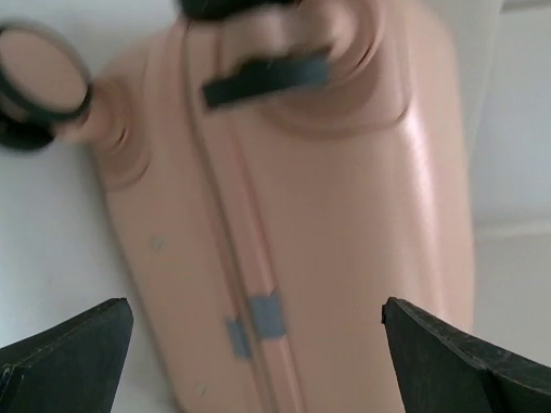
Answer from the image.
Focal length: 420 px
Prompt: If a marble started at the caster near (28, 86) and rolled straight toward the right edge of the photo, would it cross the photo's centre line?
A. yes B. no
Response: A

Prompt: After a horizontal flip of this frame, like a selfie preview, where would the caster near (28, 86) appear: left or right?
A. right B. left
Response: A

